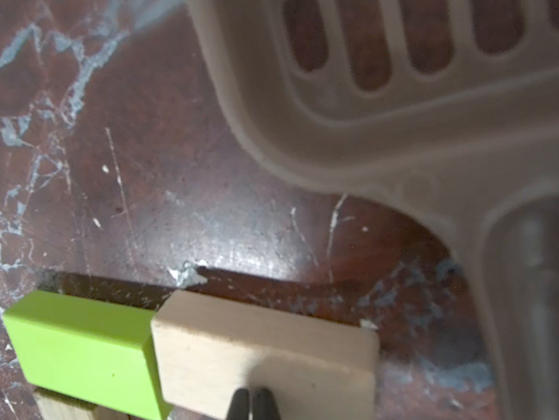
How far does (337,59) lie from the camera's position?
73 millimetres

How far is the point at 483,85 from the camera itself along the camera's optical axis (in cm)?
6.7

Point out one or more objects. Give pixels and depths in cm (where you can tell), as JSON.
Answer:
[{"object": "scoop", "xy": [418, 137]}, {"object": "tan block", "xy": [248, 351], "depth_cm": 9.4}]

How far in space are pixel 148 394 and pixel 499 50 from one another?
120 mm

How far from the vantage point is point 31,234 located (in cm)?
12.3

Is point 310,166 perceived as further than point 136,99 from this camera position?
No

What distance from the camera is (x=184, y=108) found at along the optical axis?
0.088m

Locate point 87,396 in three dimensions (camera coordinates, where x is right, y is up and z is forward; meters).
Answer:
(-0.066, -0.059, 0.123)

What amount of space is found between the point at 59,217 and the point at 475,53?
122 mm

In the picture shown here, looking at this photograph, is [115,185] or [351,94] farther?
[115,185]

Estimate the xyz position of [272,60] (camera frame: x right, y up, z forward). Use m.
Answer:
(-0.002, 0.027, 0.071)

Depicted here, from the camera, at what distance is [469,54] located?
0.221 feet

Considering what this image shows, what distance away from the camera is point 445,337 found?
0.304 feet

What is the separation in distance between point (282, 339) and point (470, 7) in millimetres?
76

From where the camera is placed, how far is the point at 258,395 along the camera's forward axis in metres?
0.092

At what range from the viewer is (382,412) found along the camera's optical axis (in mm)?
107

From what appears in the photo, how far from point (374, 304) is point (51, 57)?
105 millimetres

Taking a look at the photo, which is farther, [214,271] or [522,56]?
[214,271]
